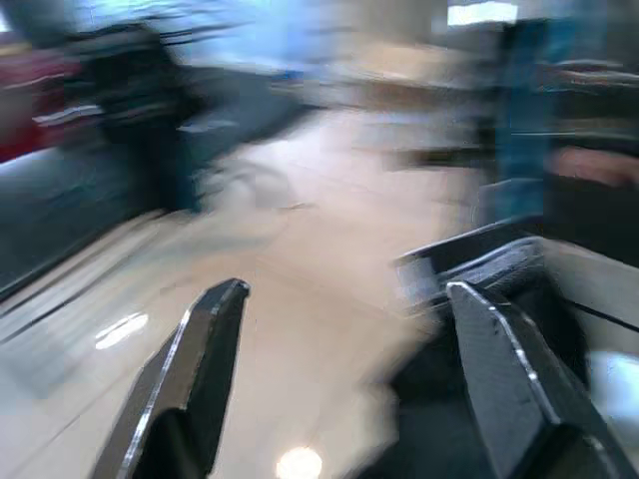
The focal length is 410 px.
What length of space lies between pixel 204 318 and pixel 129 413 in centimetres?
2.2

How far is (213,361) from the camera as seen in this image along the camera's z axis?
77mm

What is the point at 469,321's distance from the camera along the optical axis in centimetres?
9.8

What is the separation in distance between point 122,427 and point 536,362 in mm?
71

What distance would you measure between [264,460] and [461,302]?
3.101 feet

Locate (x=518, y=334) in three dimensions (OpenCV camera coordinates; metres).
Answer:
(0.038, 0.019, 0.079)

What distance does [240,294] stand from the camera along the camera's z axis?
3.92 inches

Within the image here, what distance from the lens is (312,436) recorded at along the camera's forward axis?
36.41 inches

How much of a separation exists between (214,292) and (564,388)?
0.073 metres

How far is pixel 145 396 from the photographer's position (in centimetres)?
6.7

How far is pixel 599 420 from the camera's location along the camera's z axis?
63 millimetres

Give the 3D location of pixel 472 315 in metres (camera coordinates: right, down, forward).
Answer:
(0.035, 0.019, 0.096)

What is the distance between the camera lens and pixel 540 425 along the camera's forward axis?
0.217 ft

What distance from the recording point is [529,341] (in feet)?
0.252

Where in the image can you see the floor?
(299,259)
